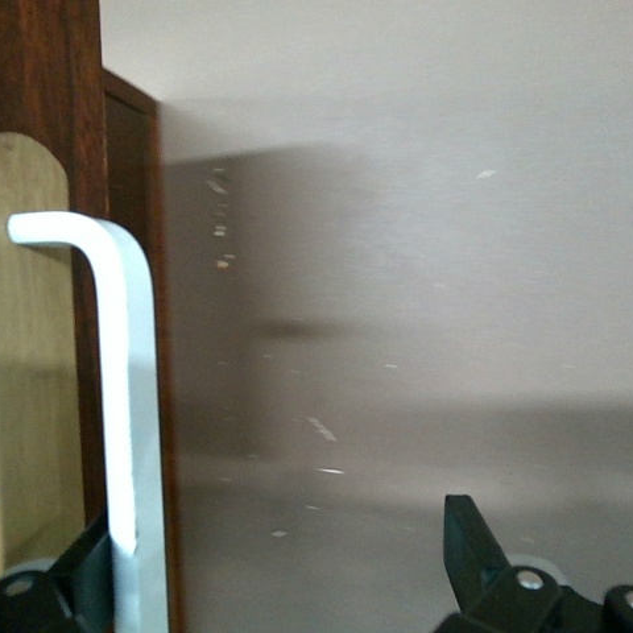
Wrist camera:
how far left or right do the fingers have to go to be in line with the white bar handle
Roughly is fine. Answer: left: 4 cm
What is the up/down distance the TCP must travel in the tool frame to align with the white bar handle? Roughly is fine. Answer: up: 8 cm
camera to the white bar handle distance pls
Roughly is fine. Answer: 12 cm
